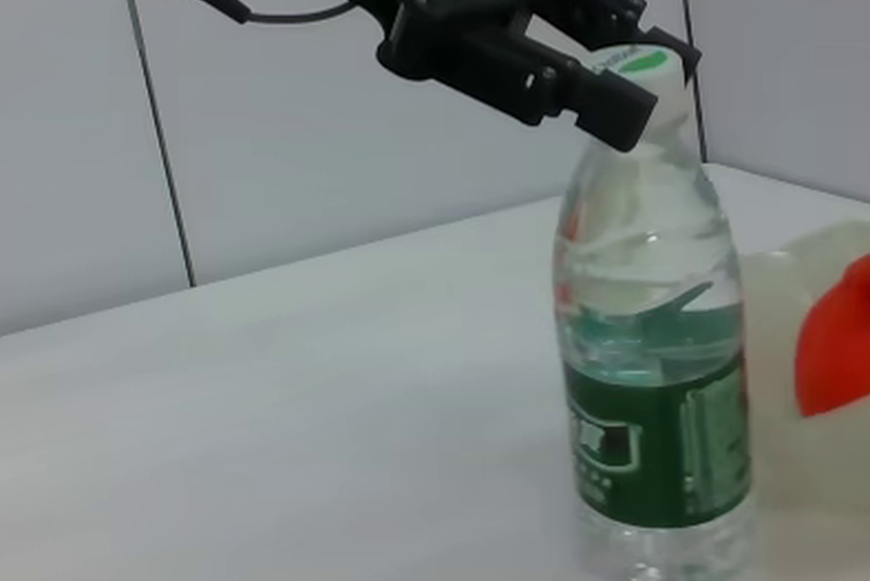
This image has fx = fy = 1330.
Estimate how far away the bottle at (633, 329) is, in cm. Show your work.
Real size ≈ 5.6 cm
Edges: (558, 334), (739, 324)
Size in pixels = √((739 - 558)² + (334 - 324)²) = 181 px
Distance = focal length · real size / size in pixels = 1330 · 5.6 / 181 = 41.1 cm
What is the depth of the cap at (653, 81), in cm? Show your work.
Real size ≈ 3.0 cm
Edges: (621, 46), (686, 118)
Size in pixels = √((686 - 621)² + (118 - 46)²) = 97 px
Distance = focal length · real size / size in pixels = 1330 · 3.0 / 97 = 41.1 cm
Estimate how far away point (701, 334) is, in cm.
41.4
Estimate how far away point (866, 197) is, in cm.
85.7
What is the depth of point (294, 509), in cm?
55.9
